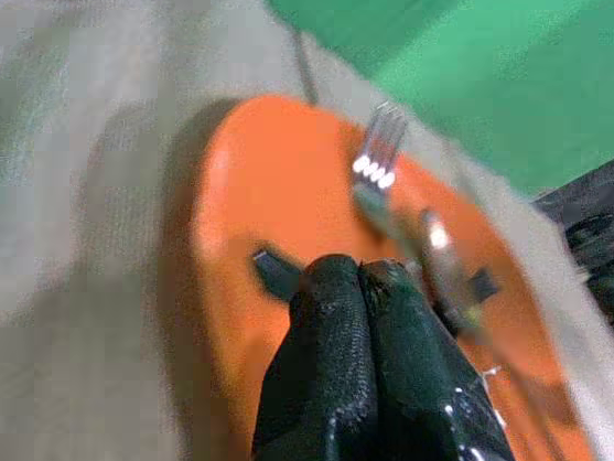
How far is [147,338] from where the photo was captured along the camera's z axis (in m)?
0.103

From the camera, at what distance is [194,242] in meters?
0.119

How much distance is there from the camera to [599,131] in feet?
1.446

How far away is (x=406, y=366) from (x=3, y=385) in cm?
7.2

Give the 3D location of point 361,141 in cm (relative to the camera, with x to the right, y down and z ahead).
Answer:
(2.6, -4.2, 21.6)

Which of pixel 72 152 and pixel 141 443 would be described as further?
pixel 72 152

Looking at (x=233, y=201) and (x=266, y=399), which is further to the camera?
(x=233, y=201)

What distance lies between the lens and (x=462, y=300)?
20.7cm

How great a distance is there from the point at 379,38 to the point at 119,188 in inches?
8.75

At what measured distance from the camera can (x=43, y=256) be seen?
98mm

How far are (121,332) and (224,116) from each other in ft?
0.310

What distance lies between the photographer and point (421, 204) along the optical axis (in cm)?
24.0

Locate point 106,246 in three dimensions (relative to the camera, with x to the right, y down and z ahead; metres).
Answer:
(-0.048, 0.004, 0.108)

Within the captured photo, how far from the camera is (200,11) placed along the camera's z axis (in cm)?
19.0

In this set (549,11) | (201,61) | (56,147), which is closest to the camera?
(56,147)

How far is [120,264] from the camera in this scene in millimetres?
108

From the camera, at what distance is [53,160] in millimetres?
111

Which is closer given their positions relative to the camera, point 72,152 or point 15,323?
point 15,323

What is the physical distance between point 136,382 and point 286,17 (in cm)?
22.3

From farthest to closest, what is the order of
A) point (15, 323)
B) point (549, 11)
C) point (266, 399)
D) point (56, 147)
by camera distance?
1. point (549, 11)
2. point (56, 147)
3. point (15, 323)
4. point (266, 399)

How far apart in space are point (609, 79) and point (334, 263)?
15.94 inches

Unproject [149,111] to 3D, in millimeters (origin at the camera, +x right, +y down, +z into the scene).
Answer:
(-49, -37, 141)

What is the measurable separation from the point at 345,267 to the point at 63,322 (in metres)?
0.060
